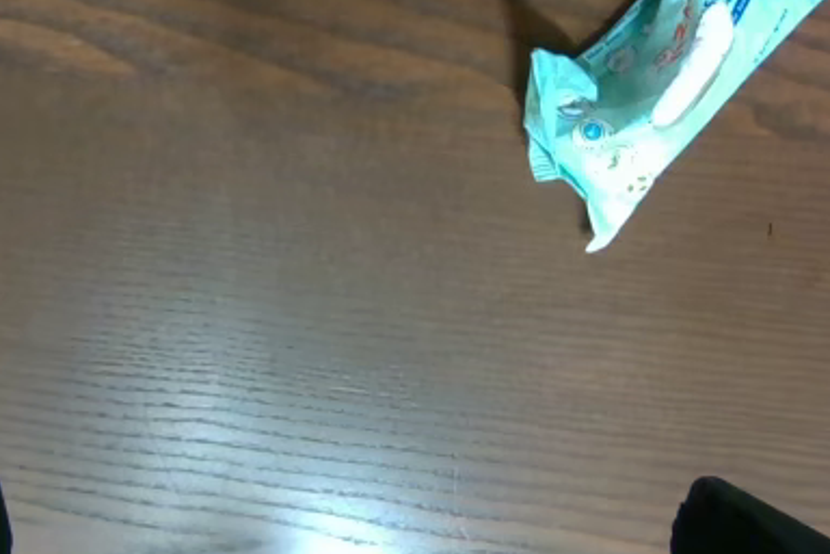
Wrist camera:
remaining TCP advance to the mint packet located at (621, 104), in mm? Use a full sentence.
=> In the gripper's forward direction, the gap from the tips to the mint packet measures 169mm.
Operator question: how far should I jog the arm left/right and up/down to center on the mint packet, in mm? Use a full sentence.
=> Pointing the fingers straight at the mint packet calls for a shift of 98mm right and 17mm up.
